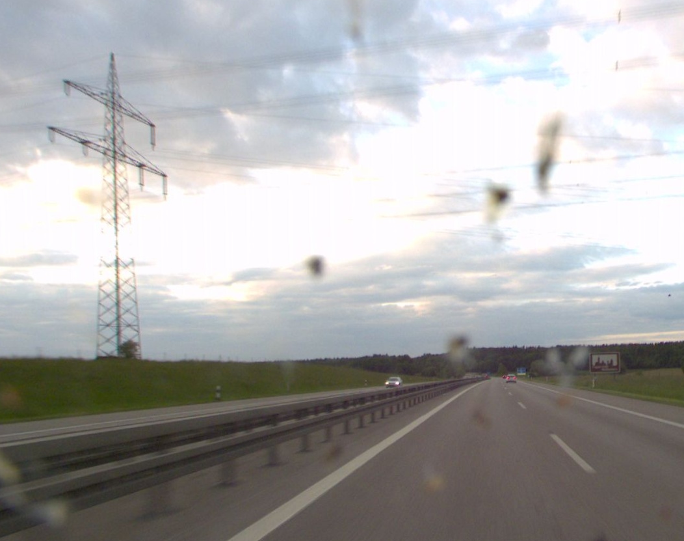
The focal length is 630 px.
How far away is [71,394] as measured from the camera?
3842 centimetres

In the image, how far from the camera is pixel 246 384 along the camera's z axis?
63444 millimetres

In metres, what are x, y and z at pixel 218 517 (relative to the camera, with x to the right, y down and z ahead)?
(-1.33, 2.72, 7.21)

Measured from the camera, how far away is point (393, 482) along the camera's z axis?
8.60 meters

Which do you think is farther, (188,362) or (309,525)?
(188,362)

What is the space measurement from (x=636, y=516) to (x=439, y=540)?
2.16 meters

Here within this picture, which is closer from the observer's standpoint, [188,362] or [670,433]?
[670,433]

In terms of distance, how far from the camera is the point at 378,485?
8363 millimetres

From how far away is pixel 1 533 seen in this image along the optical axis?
16.8 ft

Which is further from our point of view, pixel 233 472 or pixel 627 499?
pixel 233 472

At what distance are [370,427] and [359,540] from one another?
1342 cm

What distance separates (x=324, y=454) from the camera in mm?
12603

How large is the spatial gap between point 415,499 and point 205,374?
5819 cm

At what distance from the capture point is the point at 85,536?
702 centimetres

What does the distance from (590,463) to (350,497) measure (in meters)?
4.35

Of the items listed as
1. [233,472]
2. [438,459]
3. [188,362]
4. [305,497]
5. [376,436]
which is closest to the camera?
[305,497]

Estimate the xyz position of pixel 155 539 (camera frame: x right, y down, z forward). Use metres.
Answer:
(-1.78, 2.62, 6.46)

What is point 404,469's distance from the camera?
32.0 ft

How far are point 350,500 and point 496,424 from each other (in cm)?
1133

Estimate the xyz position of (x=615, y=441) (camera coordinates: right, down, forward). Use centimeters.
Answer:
(602, 364, 1273)

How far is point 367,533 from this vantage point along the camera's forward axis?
19.3 ft

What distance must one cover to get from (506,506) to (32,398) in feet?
113

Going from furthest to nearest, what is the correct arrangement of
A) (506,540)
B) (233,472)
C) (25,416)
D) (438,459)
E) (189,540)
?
(25,416) > (438,459) > (233,472) > (189,540) > (506,540)
